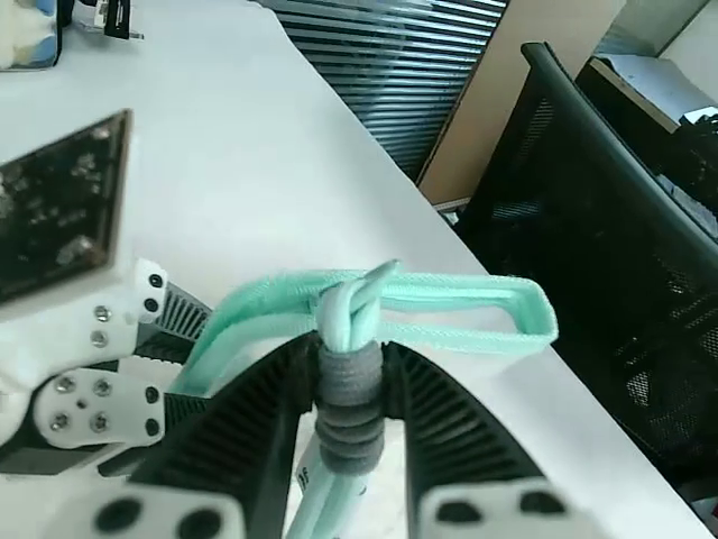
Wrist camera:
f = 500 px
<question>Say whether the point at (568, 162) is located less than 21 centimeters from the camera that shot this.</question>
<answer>No.</answer>
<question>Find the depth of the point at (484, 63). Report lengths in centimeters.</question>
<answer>106.5 centimeters.</answer>
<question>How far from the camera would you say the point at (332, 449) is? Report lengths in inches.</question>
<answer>5.0 inches.</answer>
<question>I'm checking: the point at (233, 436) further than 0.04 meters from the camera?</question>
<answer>Yes.</answer>
